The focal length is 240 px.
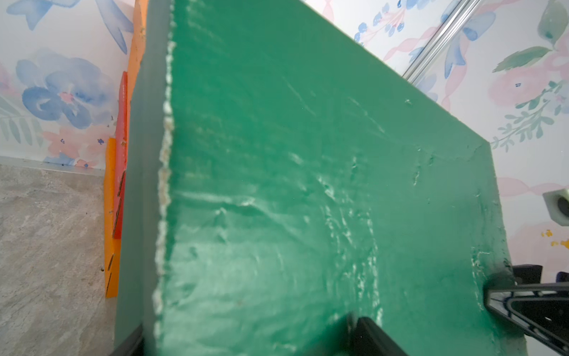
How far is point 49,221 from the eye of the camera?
36.7cm

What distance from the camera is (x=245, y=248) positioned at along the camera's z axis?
0.228ft

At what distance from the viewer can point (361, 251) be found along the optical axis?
4.17 inches

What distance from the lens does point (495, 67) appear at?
662 mm

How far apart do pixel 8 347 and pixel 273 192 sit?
0.42 meters

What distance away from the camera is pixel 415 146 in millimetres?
163

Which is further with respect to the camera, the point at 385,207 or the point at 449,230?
the point at 449,230

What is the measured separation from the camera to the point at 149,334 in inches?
2.23

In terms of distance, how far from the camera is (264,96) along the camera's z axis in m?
0.08

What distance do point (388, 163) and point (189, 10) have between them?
11.3 cm

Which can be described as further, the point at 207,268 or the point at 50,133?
the point at 50,133

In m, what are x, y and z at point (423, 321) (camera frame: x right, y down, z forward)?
(0.075, 0.073, 0.135)

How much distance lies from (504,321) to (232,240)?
0.28m

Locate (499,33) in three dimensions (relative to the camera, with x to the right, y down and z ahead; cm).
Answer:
(51.9, -32.9, 66.4)

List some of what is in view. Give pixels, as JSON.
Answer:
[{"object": "red shoebox", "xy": [122, 128]}]

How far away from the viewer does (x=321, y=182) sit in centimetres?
9.6

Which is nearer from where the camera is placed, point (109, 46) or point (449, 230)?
point (449, 230)

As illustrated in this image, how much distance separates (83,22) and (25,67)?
0.12 m
